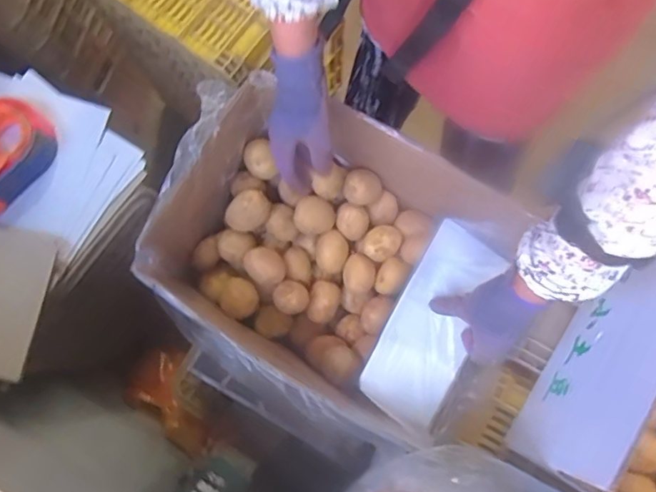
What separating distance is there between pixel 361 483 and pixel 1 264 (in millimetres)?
606

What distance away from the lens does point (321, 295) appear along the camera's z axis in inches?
28.07

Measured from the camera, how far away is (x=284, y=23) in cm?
49.8

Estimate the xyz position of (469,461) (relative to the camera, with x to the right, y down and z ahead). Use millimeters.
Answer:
(136, 207, 511)

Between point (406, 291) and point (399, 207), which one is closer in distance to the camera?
point (406, 291)

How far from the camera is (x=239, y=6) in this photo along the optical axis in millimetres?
849

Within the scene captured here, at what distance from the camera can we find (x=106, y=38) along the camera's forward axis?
1.30 meters

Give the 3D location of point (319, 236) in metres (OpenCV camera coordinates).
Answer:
(-0.012, -0.014, 0.739)

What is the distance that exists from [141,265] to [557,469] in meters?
0.49

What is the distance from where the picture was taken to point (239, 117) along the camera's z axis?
0.64 metres

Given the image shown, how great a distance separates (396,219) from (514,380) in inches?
10.96

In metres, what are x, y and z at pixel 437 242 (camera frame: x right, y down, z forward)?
(0.137, -0.004, 0.657)

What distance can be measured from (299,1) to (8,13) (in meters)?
0.67

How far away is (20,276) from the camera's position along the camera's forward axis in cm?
75.1

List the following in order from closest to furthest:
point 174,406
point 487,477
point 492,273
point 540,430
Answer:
point 487,477 < point 540,430 < point 492,273 < point 174,406

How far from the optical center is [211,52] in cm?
82.9

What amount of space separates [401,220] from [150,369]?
668 millimetres

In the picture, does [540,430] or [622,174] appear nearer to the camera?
[622,174]

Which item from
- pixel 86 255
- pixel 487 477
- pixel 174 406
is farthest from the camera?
pixel 174 406

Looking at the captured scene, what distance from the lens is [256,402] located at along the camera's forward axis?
837mm

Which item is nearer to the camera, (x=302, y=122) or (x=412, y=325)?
(x=302, y=122)

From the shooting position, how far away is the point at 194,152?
604mm

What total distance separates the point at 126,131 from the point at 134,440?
2.517 ft
